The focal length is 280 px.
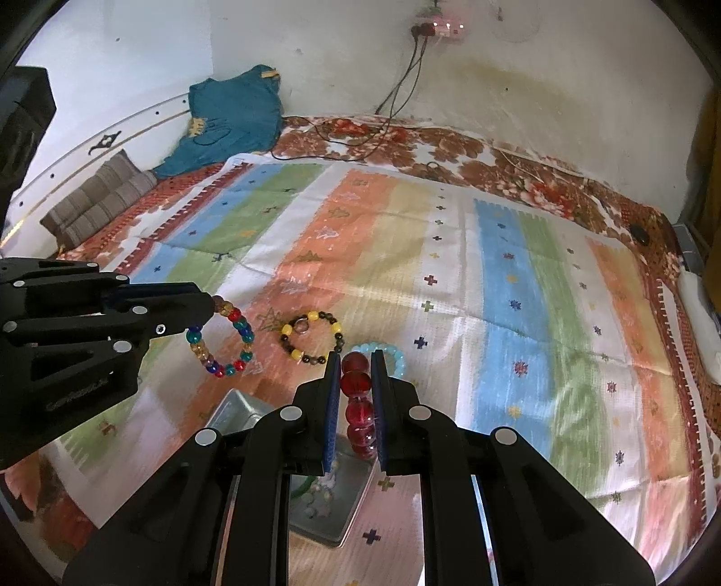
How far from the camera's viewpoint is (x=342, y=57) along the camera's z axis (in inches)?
28.01

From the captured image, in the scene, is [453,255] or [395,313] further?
[453,255]

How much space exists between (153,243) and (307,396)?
1.844ft

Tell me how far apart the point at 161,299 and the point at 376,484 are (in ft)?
0.773

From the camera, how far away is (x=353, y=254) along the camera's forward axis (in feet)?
1.439

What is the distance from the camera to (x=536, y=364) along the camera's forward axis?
0.306 metres

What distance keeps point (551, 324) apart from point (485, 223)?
0.864ft

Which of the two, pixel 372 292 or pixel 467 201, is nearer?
pixel 372 292

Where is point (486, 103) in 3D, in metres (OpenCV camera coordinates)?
(0.418, -0.629, 0.679)

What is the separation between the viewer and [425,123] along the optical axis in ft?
2.623

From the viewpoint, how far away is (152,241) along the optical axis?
453 millimetres

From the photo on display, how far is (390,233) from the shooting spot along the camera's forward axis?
480 mm

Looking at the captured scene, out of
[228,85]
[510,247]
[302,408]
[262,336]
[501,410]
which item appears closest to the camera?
[302,408]

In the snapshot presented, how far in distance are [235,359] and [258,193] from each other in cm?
41.8

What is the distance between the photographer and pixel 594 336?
337 mm

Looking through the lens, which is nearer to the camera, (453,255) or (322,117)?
(453,255)

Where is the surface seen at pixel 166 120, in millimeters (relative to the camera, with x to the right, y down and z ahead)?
(-760, -685, 726)

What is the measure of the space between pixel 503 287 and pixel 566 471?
0.965ft

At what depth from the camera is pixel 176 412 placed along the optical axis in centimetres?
24.2

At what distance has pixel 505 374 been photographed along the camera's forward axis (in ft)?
0.985

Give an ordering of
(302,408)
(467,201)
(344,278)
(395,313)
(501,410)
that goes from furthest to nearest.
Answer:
(467,201)
(344,278)
(395,313)
(501,410)
(302,408)

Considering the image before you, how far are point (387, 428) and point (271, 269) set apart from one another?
374mm

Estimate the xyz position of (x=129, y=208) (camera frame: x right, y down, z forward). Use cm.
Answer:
(-65.2, -24.6, 55.4)
